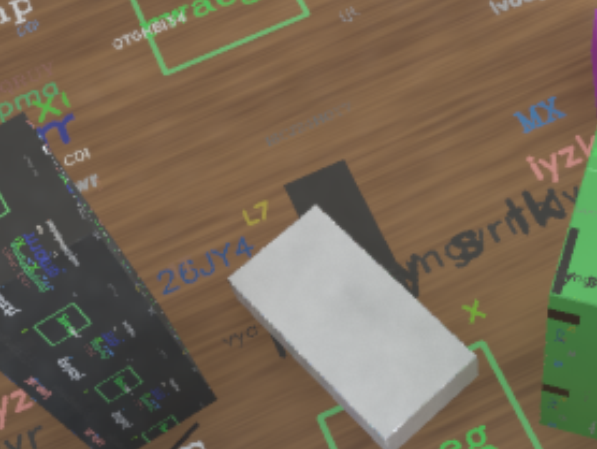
How far is point [265, 261] from me, looking through this camera? -> around 635 millimetres
Looking at this photo, would you say the box at pixel [44, 291] is nearer to the camera than point [303, 325]? Write 1 for yes and 0 for no. -> 1
Say the depth of point [424, 387]. -> around 581 millimetres
What's the depth to point [301, 250]? -> around 635 millimetres
What's the camera depth reading for point [177, 355]? -> around 567 millimetres
